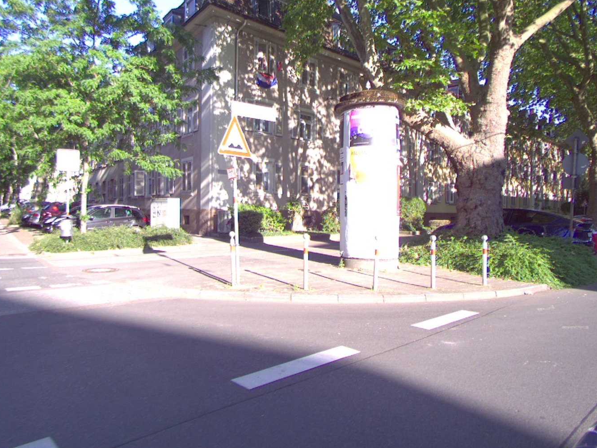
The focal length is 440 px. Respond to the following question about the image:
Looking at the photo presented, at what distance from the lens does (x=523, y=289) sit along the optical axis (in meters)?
9.06

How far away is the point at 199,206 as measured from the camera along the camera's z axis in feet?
70.0

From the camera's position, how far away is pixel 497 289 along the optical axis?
8.58 metres

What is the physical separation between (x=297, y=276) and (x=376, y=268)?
2297mm

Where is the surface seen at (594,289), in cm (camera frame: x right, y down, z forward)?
(565, 121, 935)

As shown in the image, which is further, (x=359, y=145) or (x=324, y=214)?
(x=324, y=214)

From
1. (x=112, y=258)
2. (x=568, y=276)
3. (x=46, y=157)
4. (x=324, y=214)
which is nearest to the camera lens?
(x=568, y=276)

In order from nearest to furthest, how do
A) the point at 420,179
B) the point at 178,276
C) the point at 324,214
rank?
the point at 178,276
the point at 324,214
the point at 420,179

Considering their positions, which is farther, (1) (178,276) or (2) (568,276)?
(2) (568,276)

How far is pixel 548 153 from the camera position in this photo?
2181 inches

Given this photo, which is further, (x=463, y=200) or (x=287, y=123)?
(x=287, y=123)

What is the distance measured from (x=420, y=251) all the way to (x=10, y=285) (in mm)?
9757

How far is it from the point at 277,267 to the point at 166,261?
2913 millimetres

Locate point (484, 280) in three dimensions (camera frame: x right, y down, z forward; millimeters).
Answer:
(3622, 1051, 9284)

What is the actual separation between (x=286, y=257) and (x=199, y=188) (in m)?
10.2

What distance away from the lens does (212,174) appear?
2028cm

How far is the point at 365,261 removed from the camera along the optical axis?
10.7m

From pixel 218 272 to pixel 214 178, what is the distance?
37.9 ft

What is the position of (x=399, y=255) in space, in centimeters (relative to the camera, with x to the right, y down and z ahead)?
(274, 82, 1263)

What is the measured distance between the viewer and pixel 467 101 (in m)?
12.7

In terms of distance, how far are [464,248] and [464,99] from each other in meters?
4.09

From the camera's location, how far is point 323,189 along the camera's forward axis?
85.0ft

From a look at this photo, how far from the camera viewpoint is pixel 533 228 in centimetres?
1437
